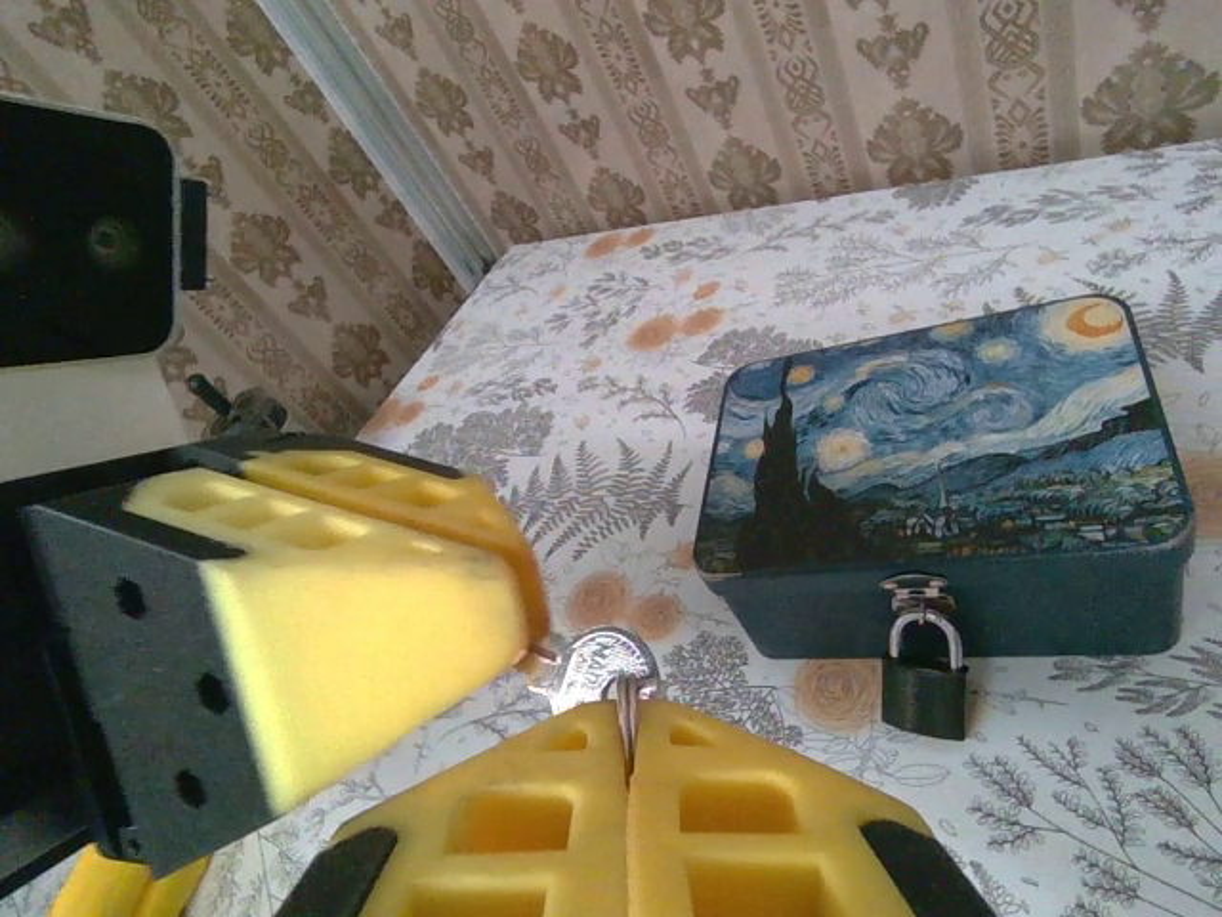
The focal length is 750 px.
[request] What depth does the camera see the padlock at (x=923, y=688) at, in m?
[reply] That's 0.284 metres.
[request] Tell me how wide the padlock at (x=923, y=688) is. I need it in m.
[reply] Around 0.030 metres, I'd say.
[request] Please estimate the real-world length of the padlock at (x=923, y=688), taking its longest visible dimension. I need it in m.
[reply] It's about 0.049 metres long.
